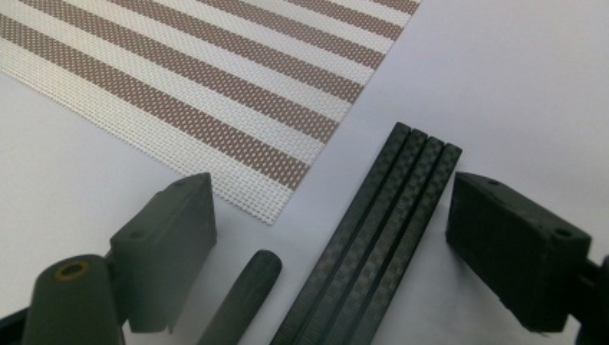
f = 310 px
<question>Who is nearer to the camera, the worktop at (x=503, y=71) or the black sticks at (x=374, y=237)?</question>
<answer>black sticks</answer>
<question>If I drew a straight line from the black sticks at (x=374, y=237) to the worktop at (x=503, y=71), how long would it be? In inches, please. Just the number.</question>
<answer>4</answer>
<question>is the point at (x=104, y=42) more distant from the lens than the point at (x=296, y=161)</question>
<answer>Yep</answer>
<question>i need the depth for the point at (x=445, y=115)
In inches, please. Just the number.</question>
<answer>5</answer>
